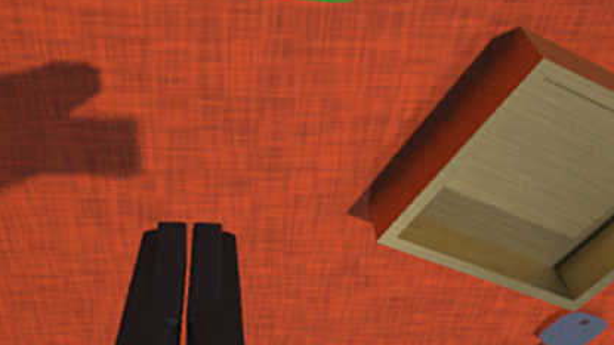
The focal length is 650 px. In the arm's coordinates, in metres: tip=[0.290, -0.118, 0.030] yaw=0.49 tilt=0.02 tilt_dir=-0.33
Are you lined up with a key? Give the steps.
Key: at (562, 336)
Where the gripper would land: (203, 21)
Error right in the picture: about 0.162 m
Error up in the picture: about -0.150 m
Picture right, in the arm's axes = (cos(yaw), sin(yaw)) = (cos(0.49), sin(0.49)) = (0.882, 0.471)
Picture up, in the arm's axes = (-sin(yaw), cos(yaw)) = (-0.471, 0.882)
Move = error right * picture right + error up * picture up = 0.162 * (0.882, 0.471) + (-0.150) * (-0.471, 0.882) = (0.214, -0.056) m
New position = tip + move = (0.290, -0.118) + (0.214, -0.056) = (0.504, -0.174) m
Length of the move = sqrt(0.214^2 + (-0.056)^2) = 0.221 m
Lined up (within 0.02 m)? 0.221 >= 0.02, so no
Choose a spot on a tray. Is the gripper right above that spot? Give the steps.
Tray: at (548, 176)
Where the gripper would land: (203, 21)
Error right in the picture: about 0.123 m
Error up in the picture: about -0.056 m
Picture right, in the arm's axes = (cos(yaw), sin(yaw)) = (cos(0.49), sin(0.49)) = (0.882, 0.471)
Picture up, in the arm's axes = (-sin(yaw), cos(yaw)) = (-0.471, 0.882)
Move = error right * picture right + error up * picture up = 0.123 * (0.882, 0.471) + (-0.056) * (-0.471, 0.882) = (0.135, 0.009) m
New position = tip + move = (0.290, -0.118) + (0.135, 0.009) = (0.425, -0.109) m
Length of the move = sqrt(0.135^2 + 0.009^2) = 0.135 m
Lined up (within 0.02 m)? 0.135 >= 0.02, so no
